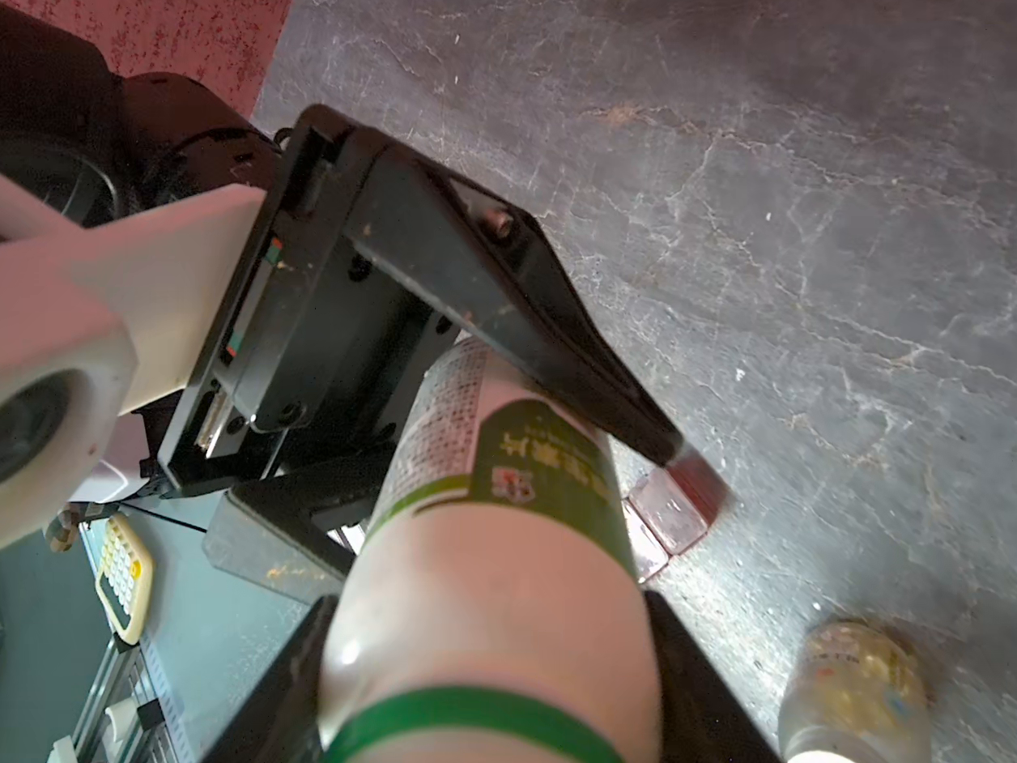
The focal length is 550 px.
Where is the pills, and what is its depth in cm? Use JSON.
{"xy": [865, 658], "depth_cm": 23.6}
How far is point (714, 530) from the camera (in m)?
0.306
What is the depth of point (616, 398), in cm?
10.8
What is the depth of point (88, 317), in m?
0.079
